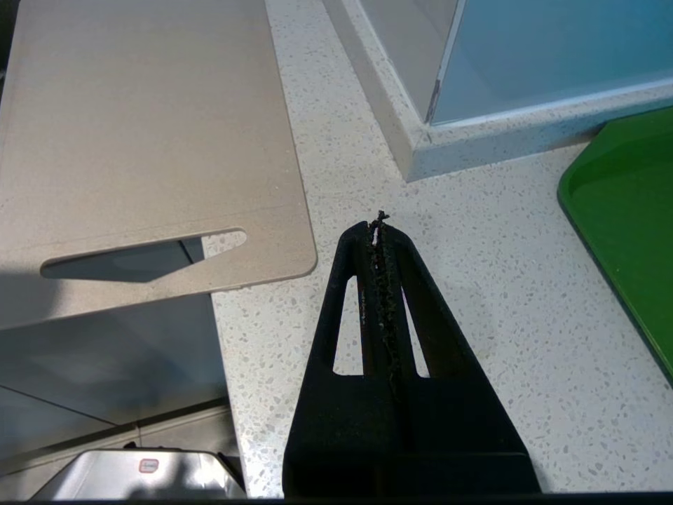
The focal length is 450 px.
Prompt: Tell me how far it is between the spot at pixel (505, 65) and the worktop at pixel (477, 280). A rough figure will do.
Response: roughly 15 cm

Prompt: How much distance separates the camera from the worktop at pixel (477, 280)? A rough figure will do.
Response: I'd estimate 33 cm.

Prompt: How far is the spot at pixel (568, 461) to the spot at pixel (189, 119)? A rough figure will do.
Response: Roughly 38 cm in a straight line.

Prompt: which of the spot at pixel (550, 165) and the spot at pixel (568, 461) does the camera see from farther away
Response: The spot at pixel (550, 165), it's more distant.

